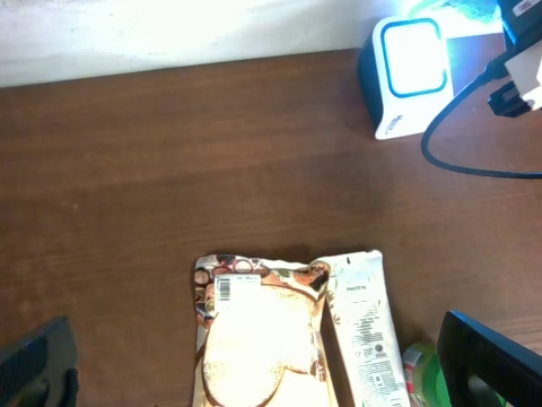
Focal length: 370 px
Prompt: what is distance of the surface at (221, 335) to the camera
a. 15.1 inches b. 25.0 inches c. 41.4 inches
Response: a

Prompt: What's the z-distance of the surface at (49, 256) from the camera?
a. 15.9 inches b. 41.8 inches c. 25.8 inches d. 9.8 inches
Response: a

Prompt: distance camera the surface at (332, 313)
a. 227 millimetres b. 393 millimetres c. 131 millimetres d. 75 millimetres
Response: b

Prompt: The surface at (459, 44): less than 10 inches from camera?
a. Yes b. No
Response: b

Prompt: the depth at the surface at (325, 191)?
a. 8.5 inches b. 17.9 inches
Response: b

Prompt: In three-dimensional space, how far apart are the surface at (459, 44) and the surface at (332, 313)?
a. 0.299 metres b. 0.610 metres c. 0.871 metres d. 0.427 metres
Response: d

